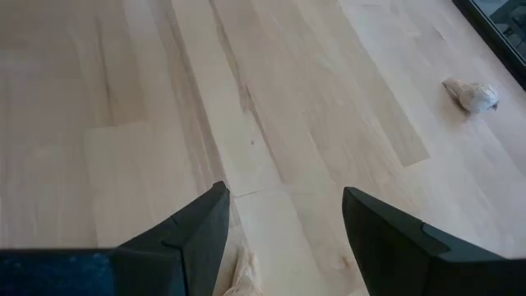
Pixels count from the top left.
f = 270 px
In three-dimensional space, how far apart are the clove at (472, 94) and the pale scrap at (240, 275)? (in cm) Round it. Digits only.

36

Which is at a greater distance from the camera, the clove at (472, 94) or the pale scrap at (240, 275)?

clove

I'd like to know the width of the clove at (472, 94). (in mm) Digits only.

37

